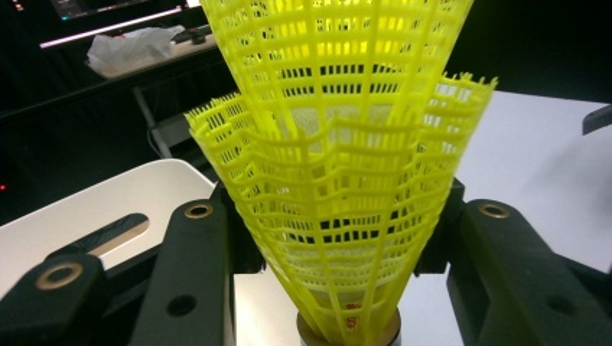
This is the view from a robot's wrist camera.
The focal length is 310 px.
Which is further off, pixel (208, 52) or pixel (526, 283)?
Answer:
pixel (208, 52)
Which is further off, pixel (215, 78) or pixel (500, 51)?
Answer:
pixel (215, 78)
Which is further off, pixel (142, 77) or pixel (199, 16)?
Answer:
pixel (199, 16)
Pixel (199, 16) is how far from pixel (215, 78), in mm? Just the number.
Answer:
366
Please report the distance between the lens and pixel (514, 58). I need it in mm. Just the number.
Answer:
825
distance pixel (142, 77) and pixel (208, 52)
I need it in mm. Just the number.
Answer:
251
